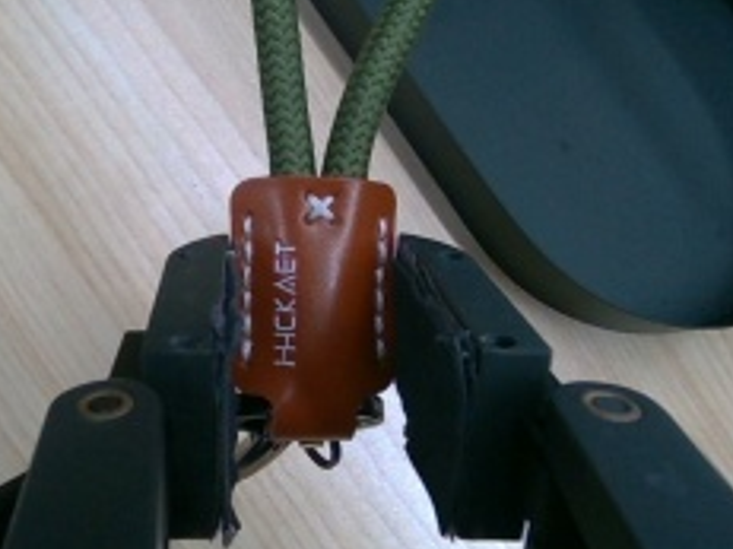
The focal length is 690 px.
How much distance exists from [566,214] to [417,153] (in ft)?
0.19

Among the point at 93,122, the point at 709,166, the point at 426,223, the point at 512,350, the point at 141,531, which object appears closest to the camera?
the point at 141,531

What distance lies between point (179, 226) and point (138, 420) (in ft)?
0.57

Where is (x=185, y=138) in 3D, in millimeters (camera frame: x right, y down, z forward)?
(-64, -49, 238)

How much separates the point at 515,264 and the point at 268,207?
0.17 metres

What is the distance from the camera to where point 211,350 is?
0.239ft

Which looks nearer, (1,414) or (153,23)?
(1,414)

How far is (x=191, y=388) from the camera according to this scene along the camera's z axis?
73 mm

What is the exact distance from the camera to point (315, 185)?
9.2 centimetres

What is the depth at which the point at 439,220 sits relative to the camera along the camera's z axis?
25.6cm

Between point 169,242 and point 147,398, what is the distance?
16.9 centimetres

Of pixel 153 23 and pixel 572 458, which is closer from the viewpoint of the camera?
pixel 572 458

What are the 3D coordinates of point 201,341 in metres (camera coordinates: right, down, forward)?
(-0.018, 0.007, 0.074)

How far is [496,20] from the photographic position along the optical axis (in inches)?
10.81

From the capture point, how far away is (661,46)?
0.949 ft

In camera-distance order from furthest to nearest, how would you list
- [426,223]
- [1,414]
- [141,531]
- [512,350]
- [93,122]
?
[426,223]
[93,122]
[1,414]
[512,350]
[141,531]

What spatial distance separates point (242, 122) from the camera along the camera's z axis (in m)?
0.24

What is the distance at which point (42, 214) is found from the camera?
0.22m

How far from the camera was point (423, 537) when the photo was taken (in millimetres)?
235

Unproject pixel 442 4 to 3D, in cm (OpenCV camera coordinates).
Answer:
(2.8, -10.4, 27.1)

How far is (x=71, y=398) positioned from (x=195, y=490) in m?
0.02

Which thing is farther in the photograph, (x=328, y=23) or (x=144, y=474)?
(x=328, y=23)

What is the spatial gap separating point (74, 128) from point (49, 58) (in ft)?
0.09
